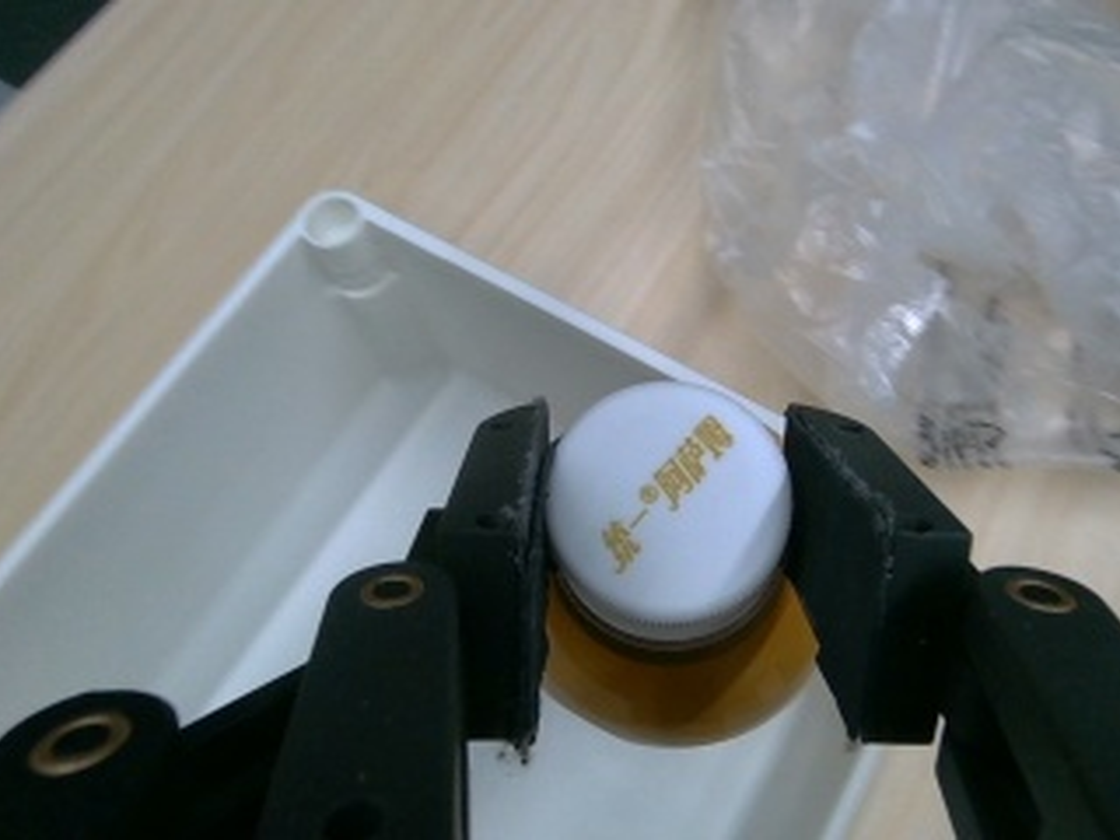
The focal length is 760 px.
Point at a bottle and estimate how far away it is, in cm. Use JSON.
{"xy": [677, 621], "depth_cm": 8.6}
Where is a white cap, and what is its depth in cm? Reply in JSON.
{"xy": [670, 495], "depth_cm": 9.0}
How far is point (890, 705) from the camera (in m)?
0.08
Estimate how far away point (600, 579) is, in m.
0.09
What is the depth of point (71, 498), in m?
0.19
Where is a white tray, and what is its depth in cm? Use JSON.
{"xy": [271, 470], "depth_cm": 25.1}
